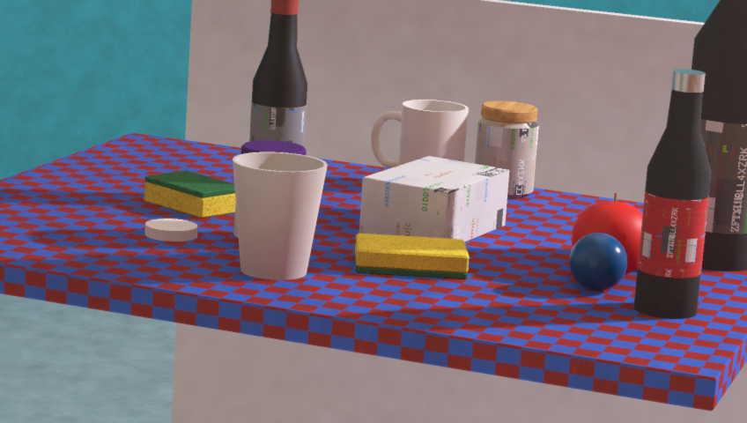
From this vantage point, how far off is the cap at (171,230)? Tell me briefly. Depth: 2.23 m.
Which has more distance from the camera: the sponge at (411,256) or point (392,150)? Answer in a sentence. Point (392,150) is further.
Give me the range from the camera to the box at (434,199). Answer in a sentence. The box at (434,199) sits about 2.26 m away.
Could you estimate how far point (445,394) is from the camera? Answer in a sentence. The depth is 2.91 m.
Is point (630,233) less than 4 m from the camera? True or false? True
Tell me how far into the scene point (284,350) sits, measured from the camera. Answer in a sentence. That's 2.98 m.
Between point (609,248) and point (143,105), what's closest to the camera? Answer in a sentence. That's point (609,248).
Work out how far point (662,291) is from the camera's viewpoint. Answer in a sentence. I'd say 2.07 m.
